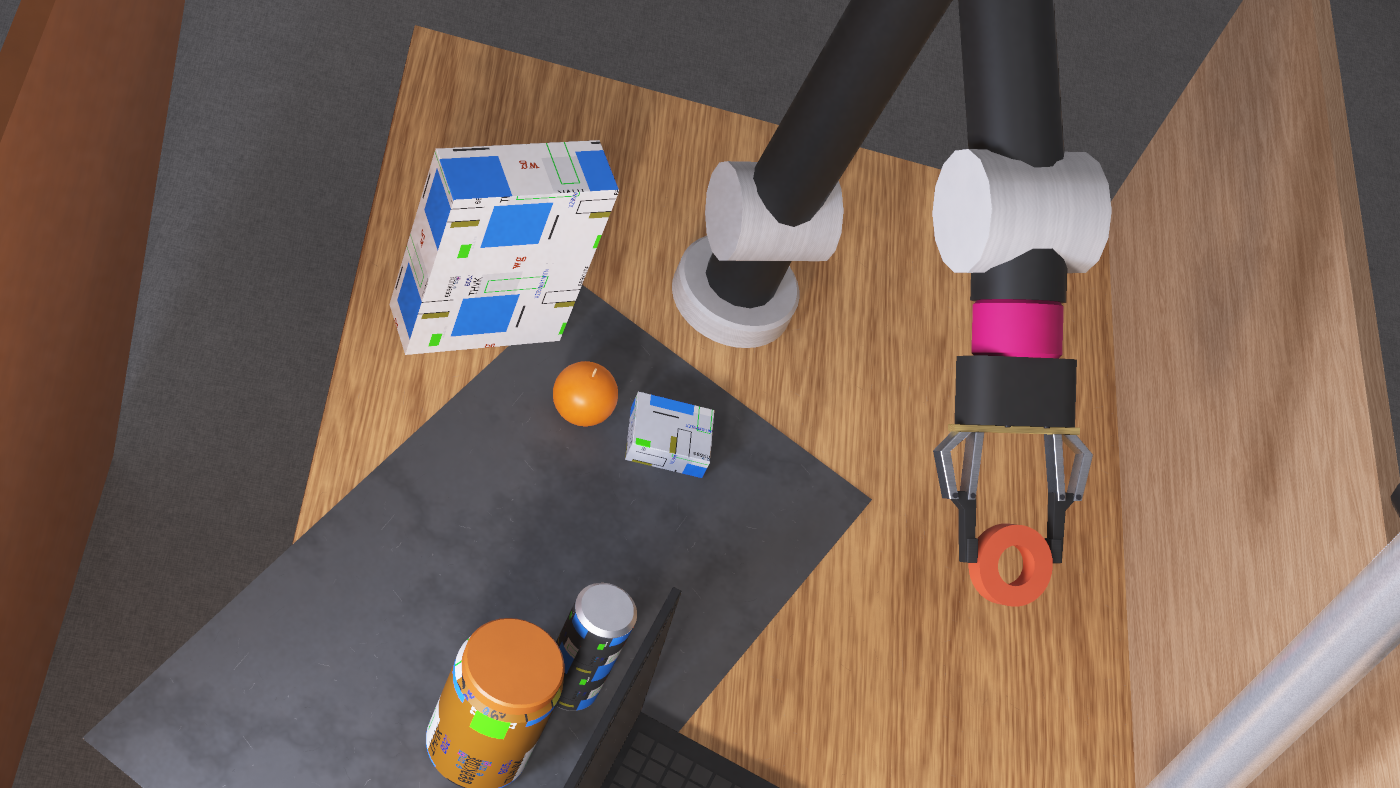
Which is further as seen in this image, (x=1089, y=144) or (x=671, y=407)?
(x=1089, y=144)

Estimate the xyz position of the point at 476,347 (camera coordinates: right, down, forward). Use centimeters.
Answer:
(-21.4, -4.5, 215.1)

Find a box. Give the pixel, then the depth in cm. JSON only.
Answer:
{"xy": [501, 244], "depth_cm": 202.7}

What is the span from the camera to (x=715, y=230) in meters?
2.182

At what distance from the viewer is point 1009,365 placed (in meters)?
1.724

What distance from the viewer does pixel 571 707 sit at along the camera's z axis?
1.936 metres

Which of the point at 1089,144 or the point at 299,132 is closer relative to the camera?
the point at 299,132

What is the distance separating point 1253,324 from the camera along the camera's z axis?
207.0 cm

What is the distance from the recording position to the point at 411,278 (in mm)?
2082

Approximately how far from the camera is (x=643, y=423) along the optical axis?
212.2 centimetres

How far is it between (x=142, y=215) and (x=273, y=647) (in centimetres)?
82.1

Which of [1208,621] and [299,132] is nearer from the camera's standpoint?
[1208,621]

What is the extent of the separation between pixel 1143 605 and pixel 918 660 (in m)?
0.239

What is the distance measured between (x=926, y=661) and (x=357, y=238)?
5.208 feet

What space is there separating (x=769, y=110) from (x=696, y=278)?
5.413 ft

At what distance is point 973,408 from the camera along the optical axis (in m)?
1.726

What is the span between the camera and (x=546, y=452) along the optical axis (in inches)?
82.82

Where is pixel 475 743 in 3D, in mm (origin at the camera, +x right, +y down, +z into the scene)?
(-181, 282, 1809)
